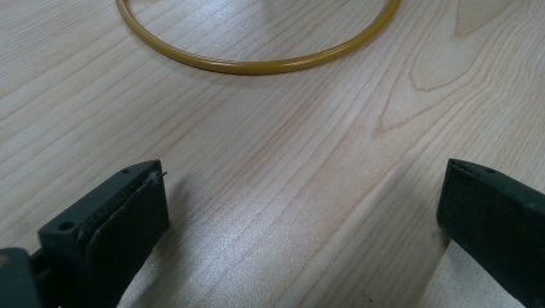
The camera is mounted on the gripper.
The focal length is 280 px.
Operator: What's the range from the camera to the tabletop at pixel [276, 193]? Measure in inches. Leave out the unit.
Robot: 4.0
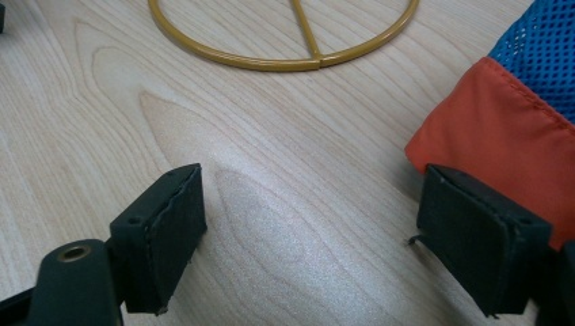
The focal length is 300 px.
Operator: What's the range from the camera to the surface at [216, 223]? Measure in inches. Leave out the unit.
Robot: 4.0
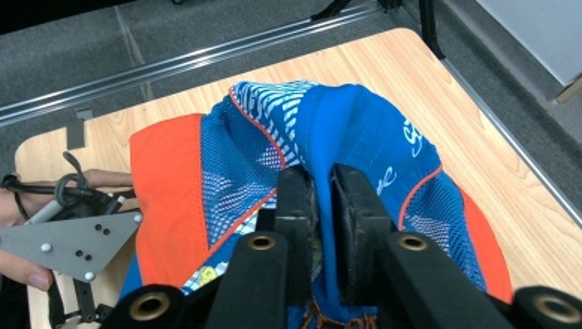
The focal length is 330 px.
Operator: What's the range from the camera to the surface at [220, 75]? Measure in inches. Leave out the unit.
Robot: 49.7
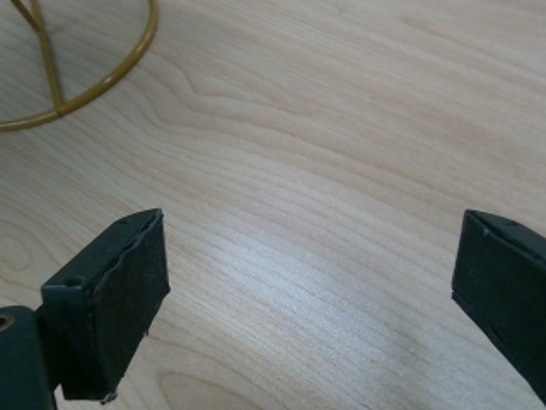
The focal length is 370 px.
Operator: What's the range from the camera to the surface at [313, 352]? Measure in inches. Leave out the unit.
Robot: 5.4
